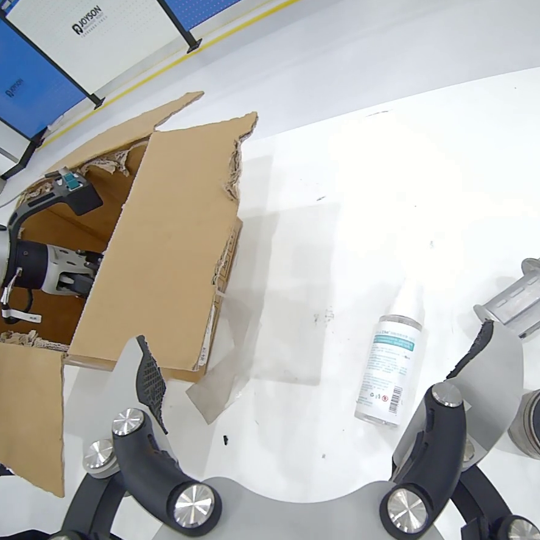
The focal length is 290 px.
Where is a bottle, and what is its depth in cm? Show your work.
Location: (386, 384)
Endpoints: (371, 346), (414, 357)
Apparent size = sqrt((414 - 371)^2 + (357 - 346)^2) = 44 px
Actual size ≈ 3.8 cm
Distance from the camera = focal length * actual size / apparent size = 290 * 3.8 / 44 = 25.0 cm
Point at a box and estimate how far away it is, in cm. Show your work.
Location: (167, 225)
Endpoints: (6, 465), (220, 122)
Apparent size = sqrt((220 - 6)^2 + (465 - 122)^2) = 404 px
Actual size ≈ 35.7 cm
Distance from the camera = focal length * actual size / apparent size = 290 * 35.7 / 404 = 25.6 cm
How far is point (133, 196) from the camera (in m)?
0.26
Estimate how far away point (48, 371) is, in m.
0.22
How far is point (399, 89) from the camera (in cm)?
130.7
